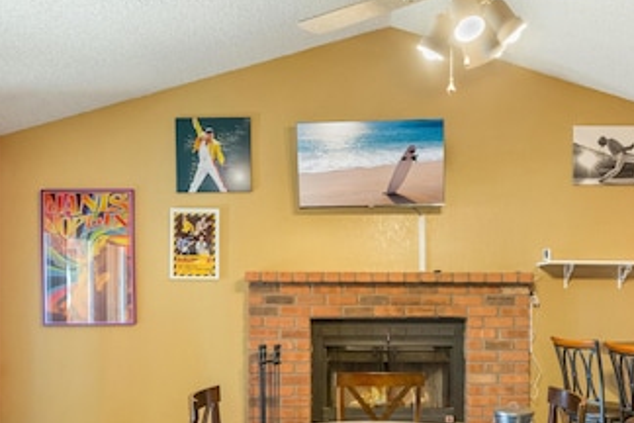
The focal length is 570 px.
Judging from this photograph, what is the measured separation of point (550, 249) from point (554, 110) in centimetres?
98

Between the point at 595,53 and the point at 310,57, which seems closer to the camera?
the point at 595,53

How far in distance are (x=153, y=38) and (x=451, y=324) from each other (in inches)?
100.0

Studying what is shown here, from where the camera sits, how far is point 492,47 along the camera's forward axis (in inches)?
82.6

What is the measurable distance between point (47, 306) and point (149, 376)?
32.9 inches

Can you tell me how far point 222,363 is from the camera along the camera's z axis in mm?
3898

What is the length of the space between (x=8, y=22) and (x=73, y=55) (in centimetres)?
45

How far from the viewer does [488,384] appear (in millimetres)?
3616

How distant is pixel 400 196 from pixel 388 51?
1048 mm

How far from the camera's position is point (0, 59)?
3.36m

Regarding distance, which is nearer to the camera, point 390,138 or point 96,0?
point 96,0

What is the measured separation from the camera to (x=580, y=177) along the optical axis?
12.7 ft

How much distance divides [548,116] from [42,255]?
364 centimetres

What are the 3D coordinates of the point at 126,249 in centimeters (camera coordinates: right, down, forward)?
(-128, 28, 402)

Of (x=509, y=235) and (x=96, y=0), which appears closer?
(x=96, y=0)

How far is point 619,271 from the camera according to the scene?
3.71 metres

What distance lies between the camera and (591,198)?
151 inches

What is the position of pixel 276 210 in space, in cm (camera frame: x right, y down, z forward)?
(-26, 1, 402)

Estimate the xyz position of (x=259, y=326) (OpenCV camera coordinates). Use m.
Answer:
(-0.38, 0.79, 3.82)

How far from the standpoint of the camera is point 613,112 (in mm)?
3884

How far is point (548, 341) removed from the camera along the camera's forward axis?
3700 mm
